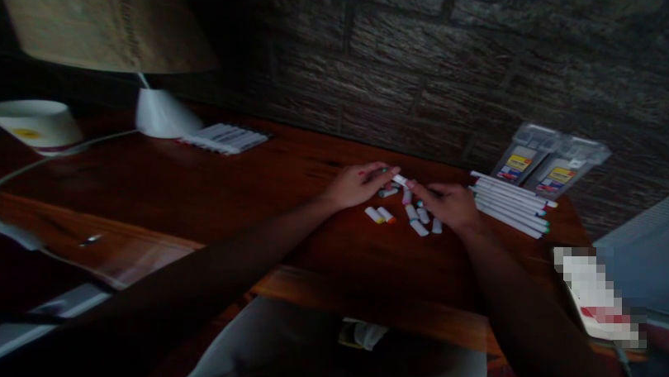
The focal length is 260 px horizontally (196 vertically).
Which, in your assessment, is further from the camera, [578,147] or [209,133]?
[209,133]

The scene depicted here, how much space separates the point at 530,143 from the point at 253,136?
533mm

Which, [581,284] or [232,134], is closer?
[581,284]

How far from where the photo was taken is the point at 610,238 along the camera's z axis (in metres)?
1.020

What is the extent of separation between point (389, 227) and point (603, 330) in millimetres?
306

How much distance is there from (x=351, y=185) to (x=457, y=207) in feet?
0.511

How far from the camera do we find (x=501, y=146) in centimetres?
47.4

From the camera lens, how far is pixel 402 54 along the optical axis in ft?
1.472

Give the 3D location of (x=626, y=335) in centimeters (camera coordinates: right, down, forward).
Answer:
(32.2, 22.4, 22.2)

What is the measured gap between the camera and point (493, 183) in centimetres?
46.0

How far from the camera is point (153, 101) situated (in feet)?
1.789

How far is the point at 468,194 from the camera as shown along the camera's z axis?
1.136 feet

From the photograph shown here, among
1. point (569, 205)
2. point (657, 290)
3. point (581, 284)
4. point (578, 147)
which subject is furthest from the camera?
point (657, 290)

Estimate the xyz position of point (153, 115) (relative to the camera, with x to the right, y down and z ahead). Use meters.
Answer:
(-0.289, -0.165, 0.552)

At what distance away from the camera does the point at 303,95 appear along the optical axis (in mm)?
617

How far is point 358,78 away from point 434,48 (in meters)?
0.162

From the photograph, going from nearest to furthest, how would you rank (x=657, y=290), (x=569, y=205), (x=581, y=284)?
(x=581, y=284) → (x=569, y=205) → (x=657, y=290)

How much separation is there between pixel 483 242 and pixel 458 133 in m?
0.329

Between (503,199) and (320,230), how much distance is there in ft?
1.102

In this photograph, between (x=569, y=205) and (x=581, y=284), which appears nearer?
(x=581, y=284)

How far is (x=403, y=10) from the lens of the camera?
1.314 feet

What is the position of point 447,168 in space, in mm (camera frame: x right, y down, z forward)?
(248, -58, 541)

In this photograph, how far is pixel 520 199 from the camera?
16.96 inches
